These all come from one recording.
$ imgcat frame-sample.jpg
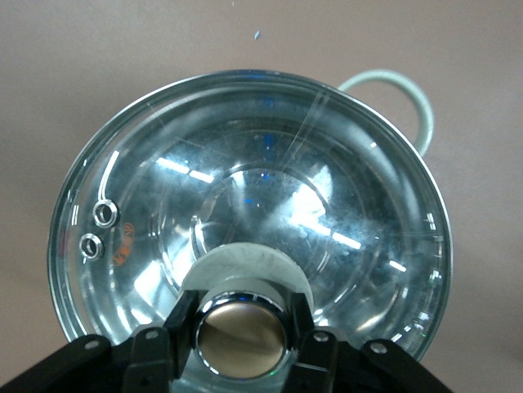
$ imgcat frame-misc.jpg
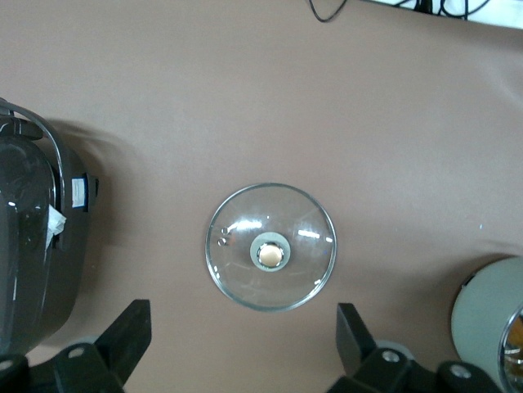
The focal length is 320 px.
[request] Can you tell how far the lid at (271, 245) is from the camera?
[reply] 52.7 centimeters
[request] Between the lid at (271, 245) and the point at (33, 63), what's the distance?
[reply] 53.0 centimeters
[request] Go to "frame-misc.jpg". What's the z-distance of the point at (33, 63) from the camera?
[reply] 56.0 centimeters
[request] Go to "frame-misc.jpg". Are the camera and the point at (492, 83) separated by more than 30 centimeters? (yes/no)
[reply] yes
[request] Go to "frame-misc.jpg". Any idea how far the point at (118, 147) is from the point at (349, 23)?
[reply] 47.3 centimeters
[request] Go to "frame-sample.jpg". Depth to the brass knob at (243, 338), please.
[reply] 13.7 centimeters
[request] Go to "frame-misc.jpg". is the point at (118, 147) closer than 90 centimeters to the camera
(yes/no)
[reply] yes
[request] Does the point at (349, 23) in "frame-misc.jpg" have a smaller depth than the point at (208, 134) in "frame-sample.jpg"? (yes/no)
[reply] no
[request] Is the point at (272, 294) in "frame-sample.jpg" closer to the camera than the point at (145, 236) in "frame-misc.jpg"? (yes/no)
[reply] yes
